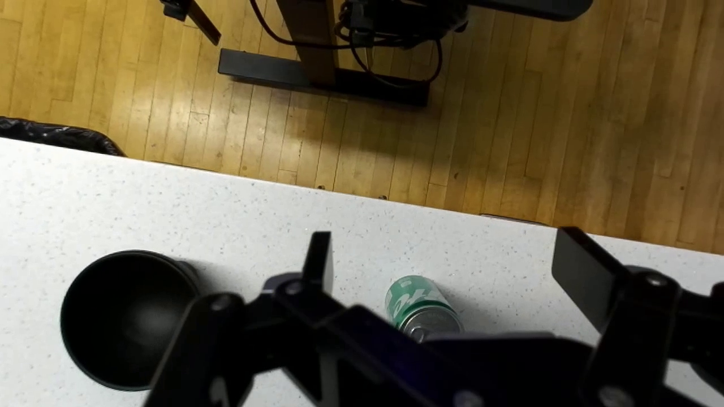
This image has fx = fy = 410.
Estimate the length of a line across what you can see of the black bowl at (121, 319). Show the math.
Physical size ≈ 11.3 cm
Edge pixels: (87, 375), (156, 253)
Size in pixels = √((156 − 87)² + (375 − 253)²) = 140 px
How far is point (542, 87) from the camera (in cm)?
127.4
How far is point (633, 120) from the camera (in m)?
1.28
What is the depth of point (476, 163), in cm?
128.1
